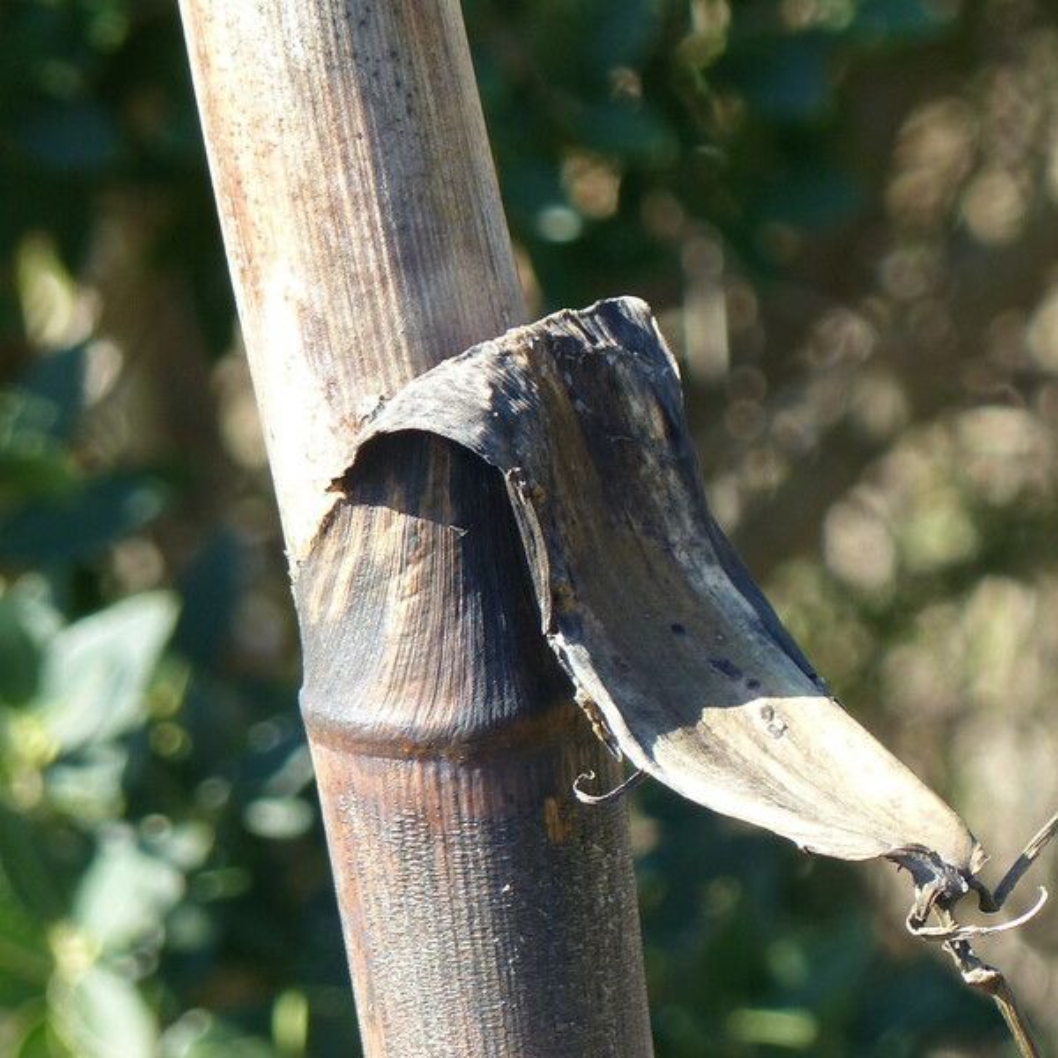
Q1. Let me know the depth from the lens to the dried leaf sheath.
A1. Relative to the camera, the dried leaf sheath sits at a depth of 24.4 centimeters.

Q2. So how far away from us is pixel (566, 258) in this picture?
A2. The depth of pixel (566, 258) is 46.7 centimeters.

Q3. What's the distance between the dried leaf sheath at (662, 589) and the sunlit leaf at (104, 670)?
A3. The distance separating the dried leaf sheath at (662, 589) and the sunlit leaf at (104, 670) is roughly 17.3 centimeters.

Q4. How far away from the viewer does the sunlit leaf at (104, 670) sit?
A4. Looking through the camera, the sunlit leaf at (104, 670) is about 39.8 centimeters away.

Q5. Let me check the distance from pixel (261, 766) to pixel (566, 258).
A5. The real-world distance between pixel (261, 766) and pixel (566, 258) is approximately 10.9 centimeters.

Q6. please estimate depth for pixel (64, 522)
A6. The camera sees pixel (64, 522) at a depth of 44.3 centimeters.

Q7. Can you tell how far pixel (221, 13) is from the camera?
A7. Seen from the camera, pixel (221, 13) lies at a depth of 24.4 centimeters.

